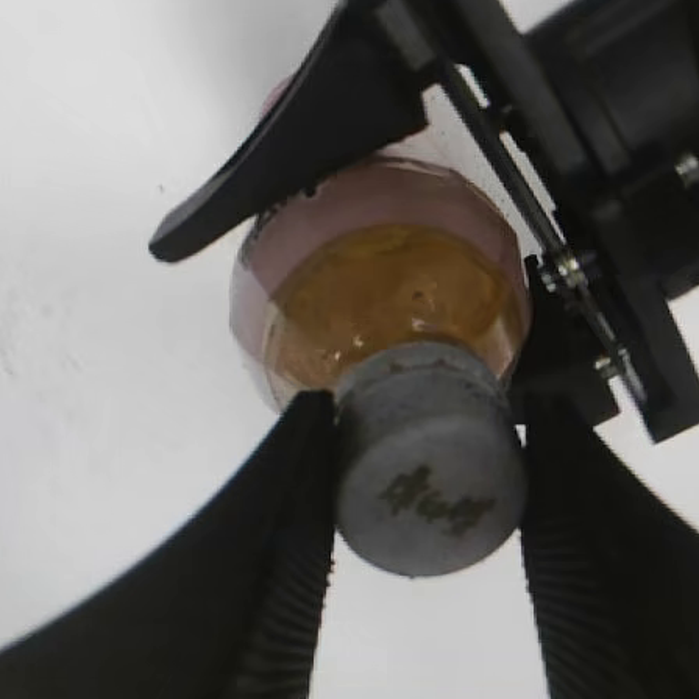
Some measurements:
How distant is the white-grey cap from the gripper fingertips? Roughly is fine.
=> The white-grey cap is located 2 centimetres from the end effector's fingertips.
